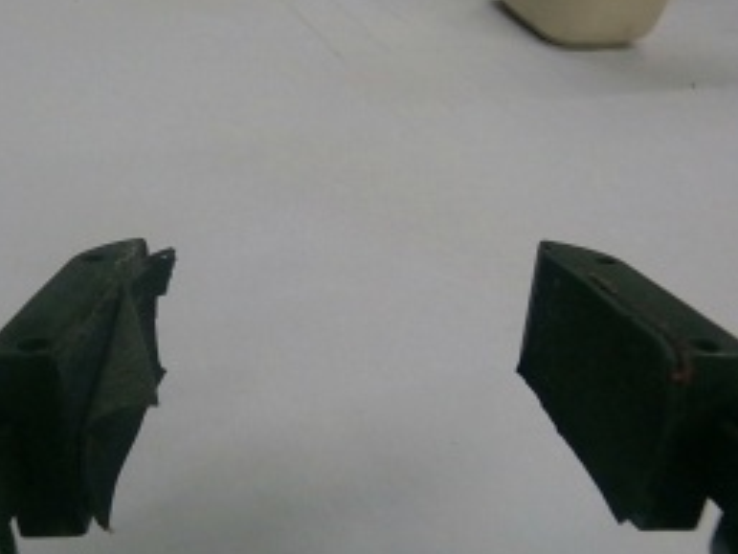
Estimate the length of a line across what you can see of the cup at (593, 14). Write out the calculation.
Actual size ≈ 8.3 cm
Edges: (512, 14), (659, 14)
Size in pixels = 659 - 512 = 147 px
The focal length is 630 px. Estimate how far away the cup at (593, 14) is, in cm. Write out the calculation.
Distance = focal length × actual size / size in pixels = 630 × 8.3 / 147 = 35.6 cm
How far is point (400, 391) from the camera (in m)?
0.172
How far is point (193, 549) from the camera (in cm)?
13.4
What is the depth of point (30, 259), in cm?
18.3
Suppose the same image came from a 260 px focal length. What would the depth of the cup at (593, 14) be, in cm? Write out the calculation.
Distance = focal length × actual size / size in pixels = 260 × 8.3 / 147 = 14.7 cm
